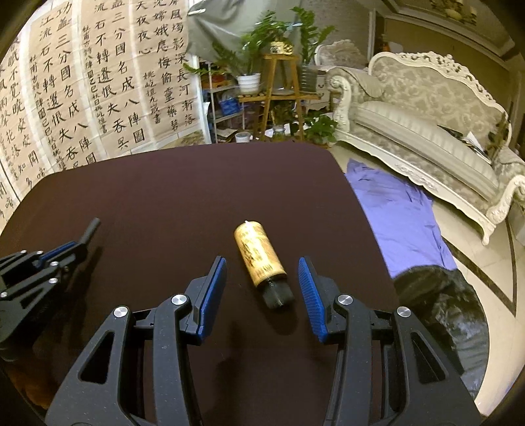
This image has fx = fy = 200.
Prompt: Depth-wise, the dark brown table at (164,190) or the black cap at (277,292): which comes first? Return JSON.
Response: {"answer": "black cap"}

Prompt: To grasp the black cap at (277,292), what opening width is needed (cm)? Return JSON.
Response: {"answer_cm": 1.9}

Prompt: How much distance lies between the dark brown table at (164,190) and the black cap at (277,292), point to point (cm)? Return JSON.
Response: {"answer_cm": 18.6}

